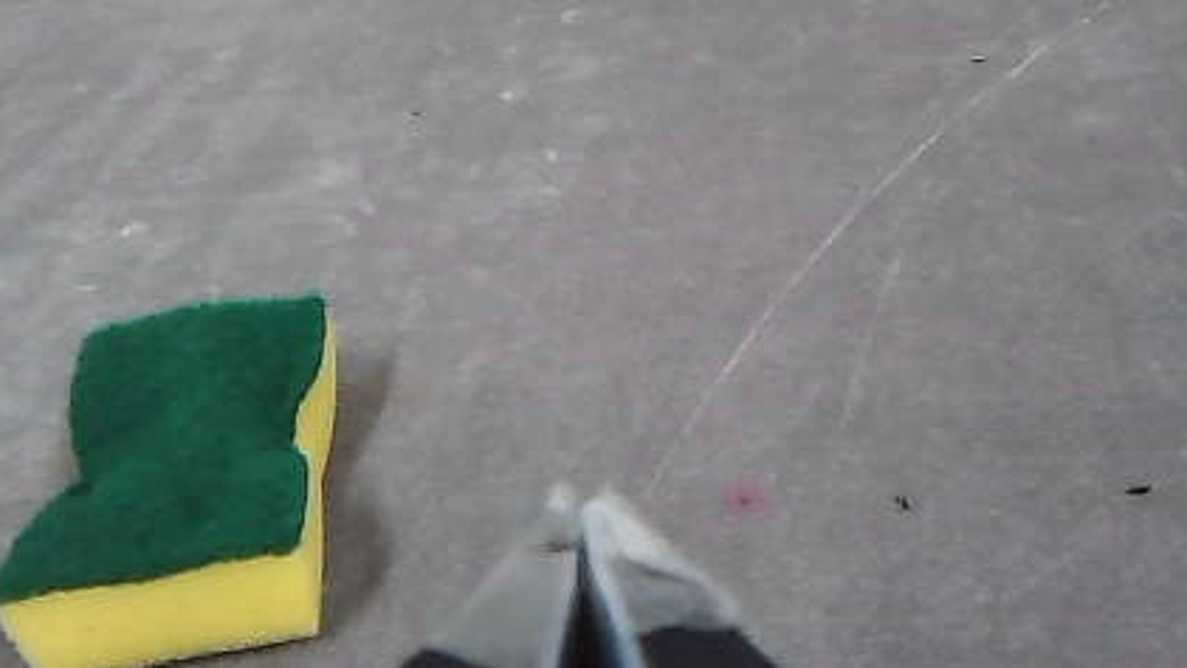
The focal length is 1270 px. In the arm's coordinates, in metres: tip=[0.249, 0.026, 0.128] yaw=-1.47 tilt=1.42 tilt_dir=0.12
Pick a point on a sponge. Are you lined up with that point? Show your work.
Sponge: at (190, 477)
Where the gripper would land, going straight down: below the image
Gap right in the image ≈ -0.100 m
Gap up in the image ≈ 0.129 m
Image right, in the arm's axes = (cos(yaw), sin(yaw)) = (cos(-1.47), sin(-1.47)) = (0.101, -0.995)
Image up, in the arm's axes = (-sin(yaw), cos(yaw)) = (0.995, 0.101)
Move = gap right × image right + gap up × image up = -0.100 × (0.101, -0.995) + 0.129 × (0.995, 0.101) = (0.118, 0.113) m
Target = tip + move = (0.249, 0.026) + (0.118, 0.113) = (0.367, 0.139) m
Distance to move = √(0.118² + 0.113²) = 0.163 m
Lined up (within 0.02 m)? 0.163 ≥ 0.02, so no
